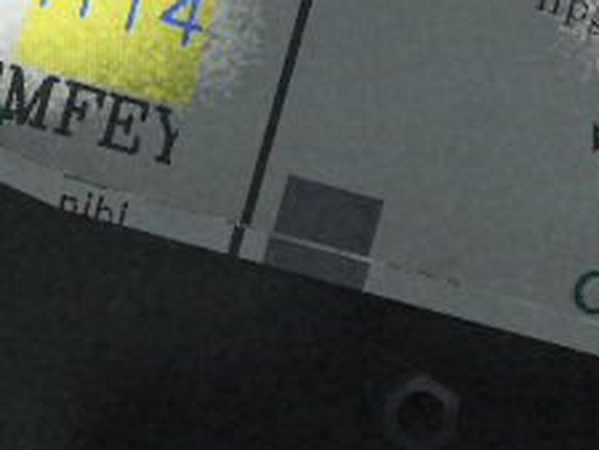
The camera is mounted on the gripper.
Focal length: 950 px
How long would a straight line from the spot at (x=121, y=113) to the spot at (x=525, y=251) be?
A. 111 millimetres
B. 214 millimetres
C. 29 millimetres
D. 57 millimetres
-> D
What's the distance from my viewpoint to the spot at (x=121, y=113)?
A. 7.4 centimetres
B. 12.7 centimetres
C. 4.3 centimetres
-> B
